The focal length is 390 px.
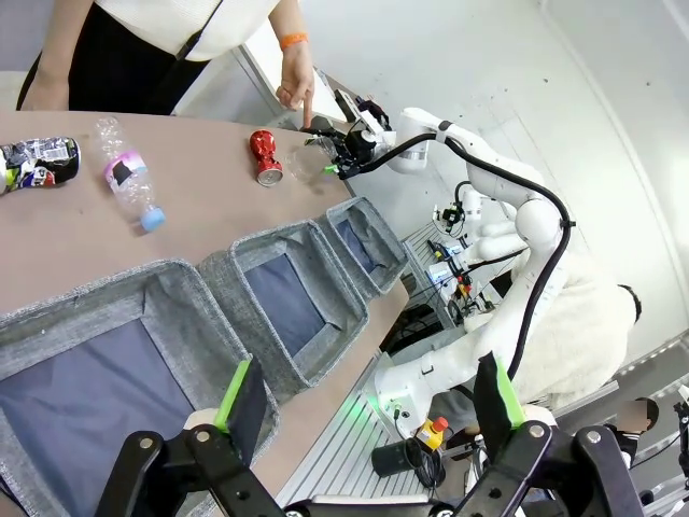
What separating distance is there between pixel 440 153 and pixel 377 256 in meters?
2.655

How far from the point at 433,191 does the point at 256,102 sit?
2.358m

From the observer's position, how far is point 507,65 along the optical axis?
10.047ft

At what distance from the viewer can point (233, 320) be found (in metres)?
0.486

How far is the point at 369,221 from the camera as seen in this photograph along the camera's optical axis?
1035 mm

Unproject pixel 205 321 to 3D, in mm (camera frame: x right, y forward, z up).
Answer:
(-158, 410, -63)

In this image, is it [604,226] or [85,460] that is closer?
[85,460]

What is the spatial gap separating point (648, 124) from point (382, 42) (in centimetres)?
240.6

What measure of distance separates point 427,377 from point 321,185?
0.580m

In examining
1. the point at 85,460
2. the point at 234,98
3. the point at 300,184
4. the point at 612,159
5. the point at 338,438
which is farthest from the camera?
the point at 612,159

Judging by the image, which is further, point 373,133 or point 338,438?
point 373,133

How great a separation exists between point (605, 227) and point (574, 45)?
5.548ft

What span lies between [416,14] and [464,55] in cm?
61.7

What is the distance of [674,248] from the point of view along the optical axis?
2.768 metres

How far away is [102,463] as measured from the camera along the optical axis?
28.1 centimetres

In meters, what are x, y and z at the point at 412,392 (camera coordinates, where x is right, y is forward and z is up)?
(0.169, 0.984, -0.338)

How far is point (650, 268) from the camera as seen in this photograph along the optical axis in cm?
293.6

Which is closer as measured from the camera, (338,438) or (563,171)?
(338,438)

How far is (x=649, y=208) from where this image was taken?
2.825 metres

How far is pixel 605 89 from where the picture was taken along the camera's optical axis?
2.665m

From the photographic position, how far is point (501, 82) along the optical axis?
123.11 inches

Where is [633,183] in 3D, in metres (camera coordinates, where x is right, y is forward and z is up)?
(2.595, 2.846, 0.733)

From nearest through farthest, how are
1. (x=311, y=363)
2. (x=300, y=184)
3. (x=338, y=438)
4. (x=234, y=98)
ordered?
(x=311, y=363)
(x=338, y=438)
(x=300, y=184)
(x=234, y=98)
